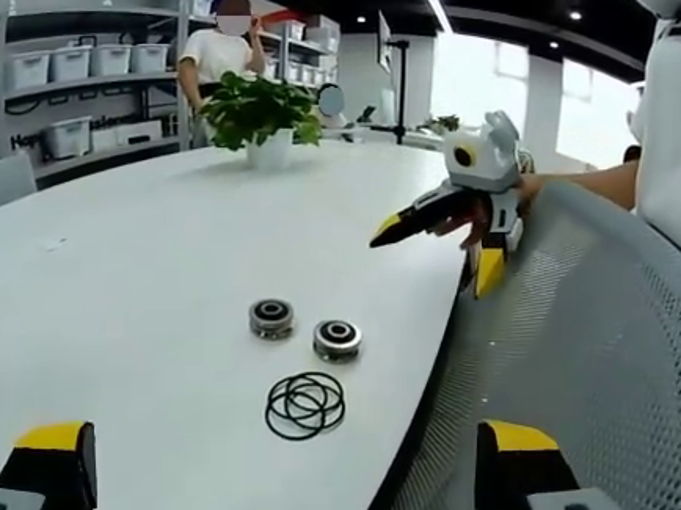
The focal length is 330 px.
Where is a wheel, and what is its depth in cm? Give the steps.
Location: (272, 319)
Edges: (250, 319), (292, 319)
Apparent size = 292 − 250 = 42 px
True size ≈ 3.8 cm
Depth = focal length × true size / apparent size = 330 × 3.8 / 42 = 29.9 cm
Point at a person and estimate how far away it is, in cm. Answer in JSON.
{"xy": [225, 51], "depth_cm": 153.2}
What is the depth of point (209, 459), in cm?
18.9
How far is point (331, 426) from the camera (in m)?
0.218
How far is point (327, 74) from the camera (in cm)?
407.4
